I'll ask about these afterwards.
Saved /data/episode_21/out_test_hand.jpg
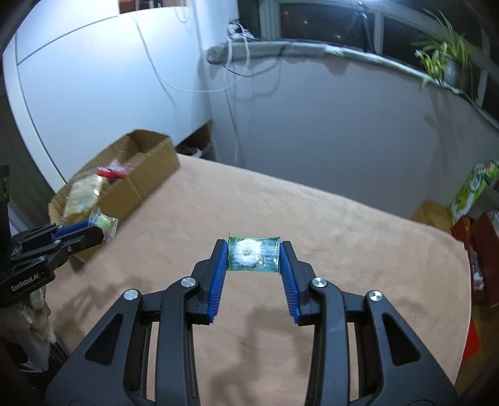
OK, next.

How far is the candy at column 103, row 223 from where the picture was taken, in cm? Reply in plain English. I'd say 13.7 centimetres.
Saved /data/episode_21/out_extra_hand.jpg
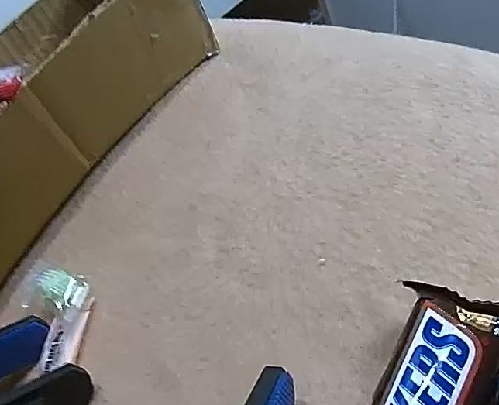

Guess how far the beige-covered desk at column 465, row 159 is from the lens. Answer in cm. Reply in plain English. Somewhere near 15.4 centimetres.
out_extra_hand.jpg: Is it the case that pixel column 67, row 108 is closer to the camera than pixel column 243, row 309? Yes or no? no
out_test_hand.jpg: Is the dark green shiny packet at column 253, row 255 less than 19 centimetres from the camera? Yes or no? yes
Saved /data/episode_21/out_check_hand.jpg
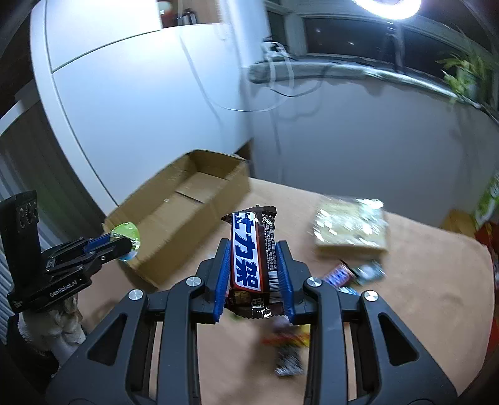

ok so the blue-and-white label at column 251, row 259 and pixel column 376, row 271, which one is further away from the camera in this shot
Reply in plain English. Pixel column 376, row 271 is further.
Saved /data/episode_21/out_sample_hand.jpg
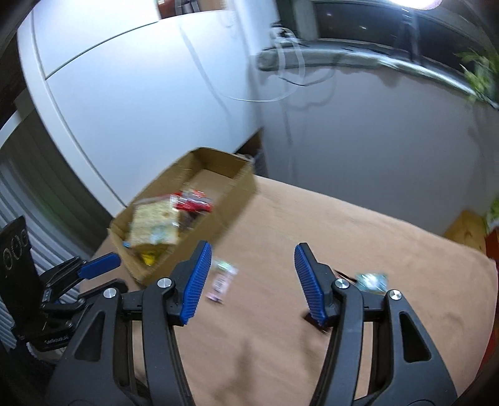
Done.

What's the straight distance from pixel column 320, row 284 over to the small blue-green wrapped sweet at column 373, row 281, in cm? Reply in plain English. Close to 18.9 centimetres.
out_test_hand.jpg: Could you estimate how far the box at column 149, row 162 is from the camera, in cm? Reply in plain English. Approximately 26.7 centimetres.
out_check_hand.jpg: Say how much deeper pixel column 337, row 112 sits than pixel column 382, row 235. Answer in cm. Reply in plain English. 35.5 centimetres.
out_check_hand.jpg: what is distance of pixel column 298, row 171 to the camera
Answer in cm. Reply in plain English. I'd say 82.5 centimetres.
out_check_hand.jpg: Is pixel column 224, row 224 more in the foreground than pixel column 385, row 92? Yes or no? yes
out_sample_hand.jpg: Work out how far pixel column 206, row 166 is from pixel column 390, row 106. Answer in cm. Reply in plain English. Close to 56.5 centimetres.
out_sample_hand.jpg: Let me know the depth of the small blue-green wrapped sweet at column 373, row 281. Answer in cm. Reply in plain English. Close to 19.5 centimetres.
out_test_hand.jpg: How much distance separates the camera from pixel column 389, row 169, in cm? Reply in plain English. Its depth is about 54.8 centimetres.
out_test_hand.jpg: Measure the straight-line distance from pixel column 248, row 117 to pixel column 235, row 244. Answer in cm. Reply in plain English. Approximately 67.2 centimetres.
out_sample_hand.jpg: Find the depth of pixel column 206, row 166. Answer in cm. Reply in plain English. I'd say 42.2 centimetres.
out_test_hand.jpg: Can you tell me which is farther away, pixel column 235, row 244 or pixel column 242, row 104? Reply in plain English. Pixel column 242, row 104 is the farther one.
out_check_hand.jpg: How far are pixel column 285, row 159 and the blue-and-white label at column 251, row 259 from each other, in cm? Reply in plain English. Approximately 76.0 centimetres.
